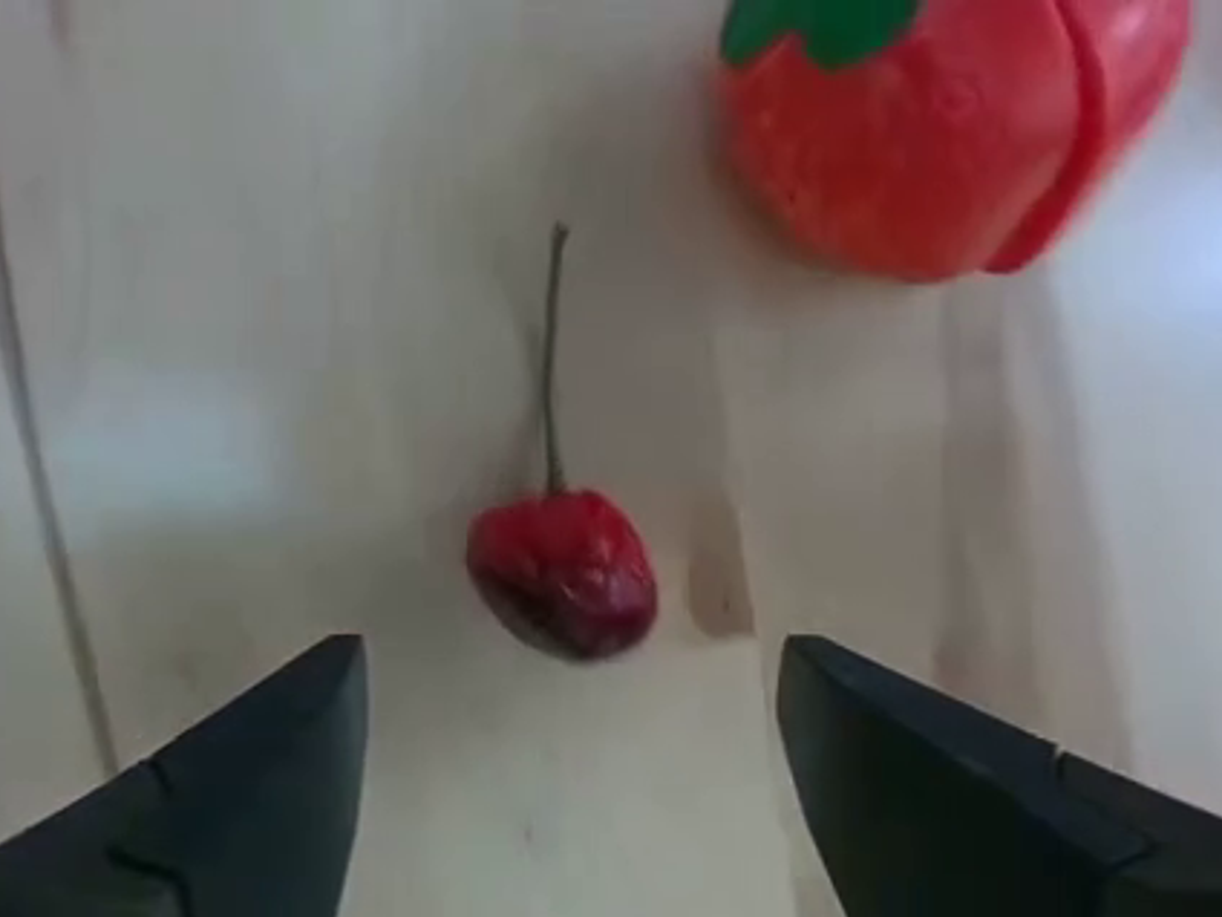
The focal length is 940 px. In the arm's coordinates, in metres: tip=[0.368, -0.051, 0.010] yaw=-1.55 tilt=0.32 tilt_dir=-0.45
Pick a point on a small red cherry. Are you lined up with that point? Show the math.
Small red cherry: at (560, 572)
Going straight down, the gripper lands at: (592, 668)
Gap right in the image ≈ -0.004 m
Gap up in the image ≈ 0.012 m
Image right, in the arm's axes = (cos(yaw), sin(yaw)) = (cos(-1.55), sin(-1.55)) = (0.021, -1.000)
Image up, in the arm's axes = (-sin(yaw), cos(yaw)) = (1.000, 0.021)
Move = gap right × image right + gap up × image up = -0.004 × (0.021, -1.000) + 0.012 × (1.000, 0.021) = (0.012, 0.004) m
Target = tip + move = (0.368, -0.051) + (0.012, 0.004) = (0.380, -0.047) m
Length of the move = √(0.012² + 0.004²) = 0.013 m
Lined up (within 0.02 m)? 0.013 < 0.02, so yes
